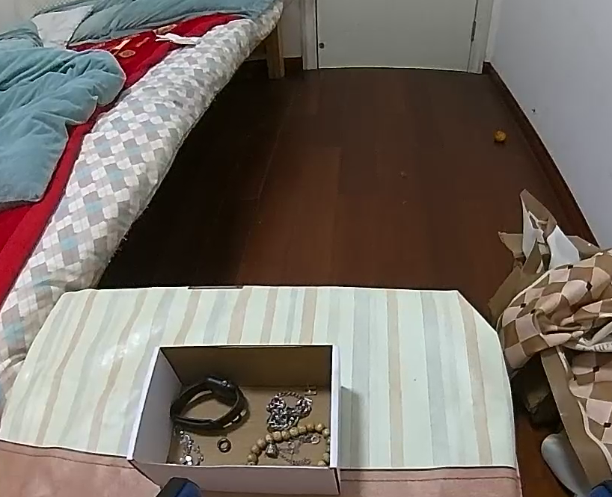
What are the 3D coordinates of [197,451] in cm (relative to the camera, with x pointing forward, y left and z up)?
(40.9, 11.1, -18.9)

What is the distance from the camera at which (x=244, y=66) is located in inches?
91.58

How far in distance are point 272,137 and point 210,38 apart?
0.514 meters

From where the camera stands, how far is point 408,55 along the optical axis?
88.20 inches

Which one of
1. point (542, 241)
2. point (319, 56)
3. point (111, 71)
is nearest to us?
point (542, 241)

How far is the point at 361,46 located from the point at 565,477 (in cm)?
217.2

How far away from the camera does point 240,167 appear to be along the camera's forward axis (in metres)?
1.635

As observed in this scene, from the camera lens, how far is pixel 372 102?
196.7cm

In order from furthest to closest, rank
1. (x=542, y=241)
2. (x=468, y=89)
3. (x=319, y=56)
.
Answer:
(x=319, y=56) → (x=468, y=89) → (x=542, y=241)

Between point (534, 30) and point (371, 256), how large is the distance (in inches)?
46.02

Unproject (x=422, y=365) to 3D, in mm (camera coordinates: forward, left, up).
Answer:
(456, -120, -120)

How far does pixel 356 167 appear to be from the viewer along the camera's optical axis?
156.4cm

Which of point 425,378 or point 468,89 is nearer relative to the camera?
point 425,378

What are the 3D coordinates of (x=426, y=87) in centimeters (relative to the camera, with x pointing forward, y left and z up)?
(208.7, -53.6, 79.6)

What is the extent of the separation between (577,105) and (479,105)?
0.749 metres

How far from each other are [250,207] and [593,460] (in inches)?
46.15

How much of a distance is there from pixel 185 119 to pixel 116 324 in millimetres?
637

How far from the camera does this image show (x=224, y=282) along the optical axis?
1.208m

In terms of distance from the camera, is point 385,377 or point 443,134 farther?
point 443,134

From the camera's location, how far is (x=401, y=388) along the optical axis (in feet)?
1.441

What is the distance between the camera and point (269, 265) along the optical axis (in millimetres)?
1238

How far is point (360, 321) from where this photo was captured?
19.98 inches
